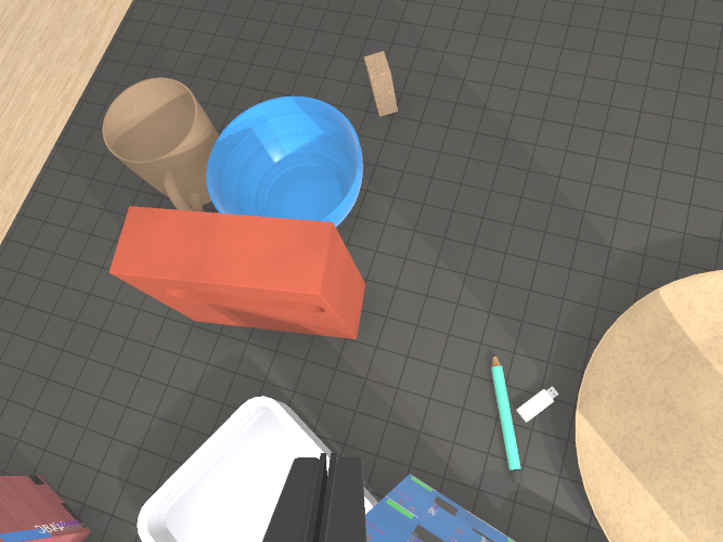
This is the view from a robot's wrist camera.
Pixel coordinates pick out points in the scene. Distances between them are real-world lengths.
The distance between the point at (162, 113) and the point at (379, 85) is 21.2 cm.
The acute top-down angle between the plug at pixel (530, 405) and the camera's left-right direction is 34 degrees.
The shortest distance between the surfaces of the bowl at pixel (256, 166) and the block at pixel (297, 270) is 1.0 cm.
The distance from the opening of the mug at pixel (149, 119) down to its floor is 9.1 cm.
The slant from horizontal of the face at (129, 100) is 89 degrees.
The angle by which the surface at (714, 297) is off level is 24 degrees.
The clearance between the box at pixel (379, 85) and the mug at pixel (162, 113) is 15.3 cm.
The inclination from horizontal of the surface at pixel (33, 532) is 90 degrees.
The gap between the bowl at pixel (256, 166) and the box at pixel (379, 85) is 4.8 cm.
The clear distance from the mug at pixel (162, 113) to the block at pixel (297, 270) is 3.1 cm.
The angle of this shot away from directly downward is 22 degrees.
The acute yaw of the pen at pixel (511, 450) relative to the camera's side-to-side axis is 84 degrees.
